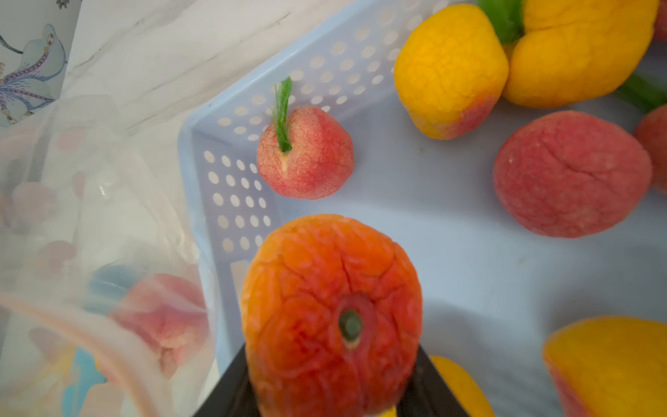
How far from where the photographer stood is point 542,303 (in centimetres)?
15.2

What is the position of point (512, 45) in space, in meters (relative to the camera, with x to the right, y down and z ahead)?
(0.094, -0.080, 0.131)

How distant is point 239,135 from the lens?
18.4 cm

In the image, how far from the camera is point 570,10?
0.107 metres

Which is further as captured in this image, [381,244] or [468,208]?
[468,208]

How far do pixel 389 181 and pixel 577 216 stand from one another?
3.98 inches

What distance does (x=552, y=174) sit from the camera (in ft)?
0.377

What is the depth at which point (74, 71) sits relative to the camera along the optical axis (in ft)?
1.196

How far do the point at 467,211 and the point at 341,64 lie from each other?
0.388 ft

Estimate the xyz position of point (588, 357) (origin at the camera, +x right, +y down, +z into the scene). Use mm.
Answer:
(113, 62, 118)

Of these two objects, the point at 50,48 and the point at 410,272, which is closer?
the point at 410,272

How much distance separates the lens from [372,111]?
7.59 inches

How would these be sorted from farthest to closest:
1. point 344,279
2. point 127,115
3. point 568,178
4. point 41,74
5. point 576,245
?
1. point 41,74
2. point 127,115
3. point 576,245
4. point 568,178
5. point 344,279

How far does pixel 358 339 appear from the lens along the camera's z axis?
0.062 m

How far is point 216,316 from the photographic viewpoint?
0.142m

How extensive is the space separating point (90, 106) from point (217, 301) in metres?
0.385

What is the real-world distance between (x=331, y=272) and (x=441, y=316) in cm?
14.0
